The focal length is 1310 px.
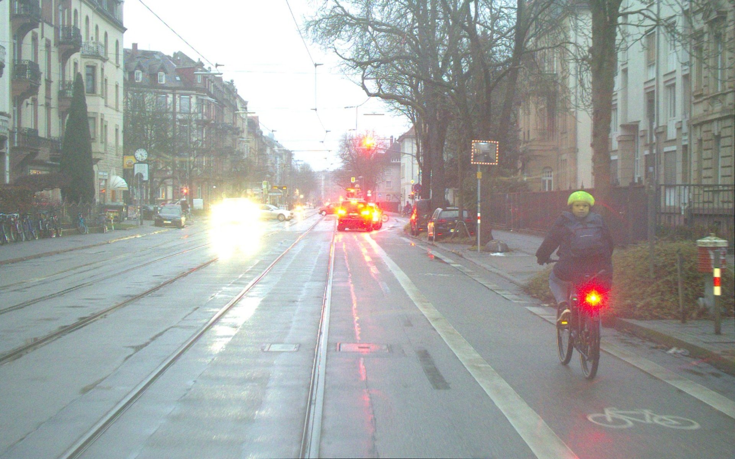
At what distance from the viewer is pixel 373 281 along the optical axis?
83.9 feet

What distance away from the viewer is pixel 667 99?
6021 cm

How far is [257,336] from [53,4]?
213 feet

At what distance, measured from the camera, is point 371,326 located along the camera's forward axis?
16.4 m

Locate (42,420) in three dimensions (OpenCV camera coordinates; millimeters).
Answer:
(-2264, 1367, 9204)

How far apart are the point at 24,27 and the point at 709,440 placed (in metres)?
64.9

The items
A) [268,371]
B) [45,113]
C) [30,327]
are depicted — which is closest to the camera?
[268,371]

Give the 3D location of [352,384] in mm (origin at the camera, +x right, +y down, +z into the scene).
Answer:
(-107, 1361, 11216)

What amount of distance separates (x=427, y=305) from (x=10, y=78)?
51.2 m

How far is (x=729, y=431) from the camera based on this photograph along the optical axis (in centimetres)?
944

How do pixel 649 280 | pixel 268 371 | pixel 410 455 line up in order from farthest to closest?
pixel 649 280
pixel 268 371
pixel 410 455

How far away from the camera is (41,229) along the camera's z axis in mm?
47473

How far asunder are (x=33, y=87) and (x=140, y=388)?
61316mm

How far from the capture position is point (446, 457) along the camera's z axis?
8.07m

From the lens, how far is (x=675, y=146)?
5874 centimetres

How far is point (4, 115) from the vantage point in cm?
6083

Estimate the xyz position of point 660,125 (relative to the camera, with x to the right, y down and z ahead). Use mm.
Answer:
(14100, -4702, 62631)

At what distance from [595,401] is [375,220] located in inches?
2414

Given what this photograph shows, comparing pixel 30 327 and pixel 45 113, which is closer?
pixel 30 327

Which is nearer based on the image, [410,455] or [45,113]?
[410,455]

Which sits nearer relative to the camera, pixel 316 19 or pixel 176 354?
pixel 176 354

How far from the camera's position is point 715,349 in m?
13.6

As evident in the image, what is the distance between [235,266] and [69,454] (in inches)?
890
